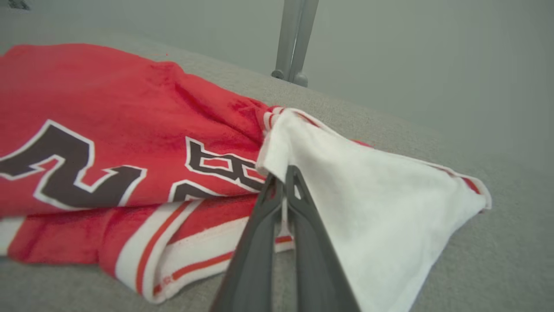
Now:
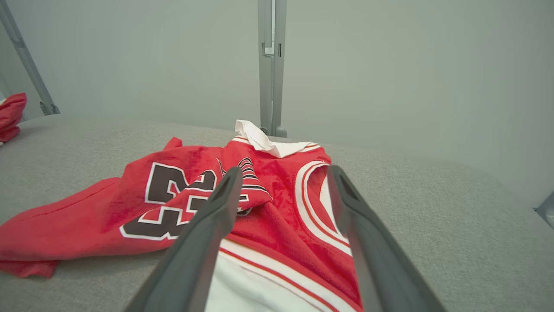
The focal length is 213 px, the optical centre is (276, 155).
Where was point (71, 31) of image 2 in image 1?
out of view
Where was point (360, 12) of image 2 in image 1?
out of view
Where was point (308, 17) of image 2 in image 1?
out of view
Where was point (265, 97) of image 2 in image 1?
[287, 34]
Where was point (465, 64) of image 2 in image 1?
out of view
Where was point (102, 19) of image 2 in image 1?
out of view
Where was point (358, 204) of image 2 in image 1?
on the gripper
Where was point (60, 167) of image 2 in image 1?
out of view
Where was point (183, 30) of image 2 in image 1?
out of view
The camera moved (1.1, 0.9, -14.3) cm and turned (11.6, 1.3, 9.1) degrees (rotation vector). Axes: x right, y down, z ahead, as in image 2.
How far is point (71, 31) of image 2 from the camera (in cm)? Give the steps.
In image 1: out of view, so can't triangulate
Depth ≈ 65.8 cm
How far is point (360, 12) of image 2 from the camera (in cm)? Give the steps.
In image 1: out of view, so can't triangulate
Depth ≈ 49.0 cm
